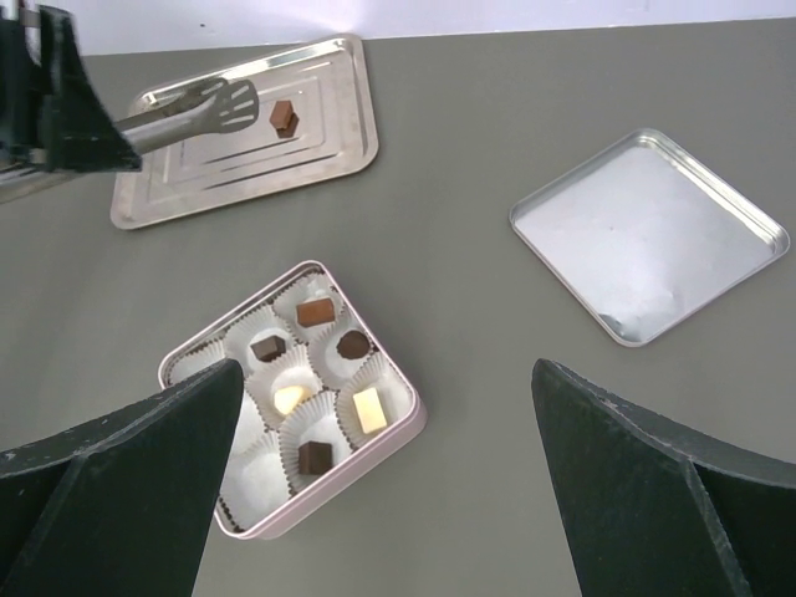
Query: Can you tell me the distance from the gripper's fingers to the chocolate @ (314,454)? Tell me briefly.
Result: The separation between the fingertips and the chocolate @ (314,454) measures 29 centimetres.
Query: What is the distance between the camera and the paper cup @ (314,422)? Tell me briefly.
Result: Seen from the camera, the paper cup @ (314,422) lies at a depth of 43 centimetres.
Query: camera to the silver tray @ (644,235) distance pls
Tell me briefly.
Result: The distance between the lens and the silver tray @ (644,235) is 46 centimetres.
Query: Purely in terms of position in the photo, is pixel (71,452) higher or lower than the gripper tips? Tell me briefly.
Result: In the photo, pixel (71,452) appears lower than the gripper tips.
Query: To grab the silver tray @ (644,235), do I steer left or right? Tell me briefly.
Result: With respect to the fingers, the silver tray @ (644,235) is located on the right.
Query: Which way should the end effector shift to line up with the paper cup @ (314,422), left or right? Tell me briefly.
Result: Relative to the gripper, the paper cup @ (314,422) is on the left.
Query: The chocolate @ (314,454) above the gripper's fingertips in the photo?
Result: No.
